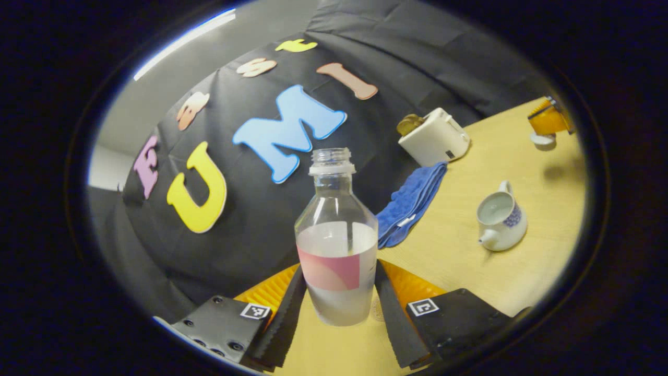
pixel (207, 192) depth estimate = 0.529 m
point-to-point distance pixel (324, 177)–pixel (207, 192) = 0.659 m
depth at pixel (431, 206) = 0.402 m
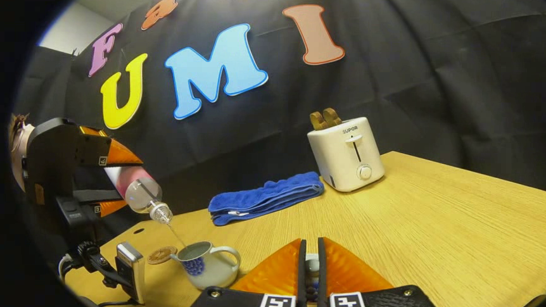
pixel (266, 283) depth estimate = 0.085 m
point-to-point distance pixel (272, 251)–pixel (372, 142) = 0.335 m
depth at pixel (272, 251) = 0.285 m
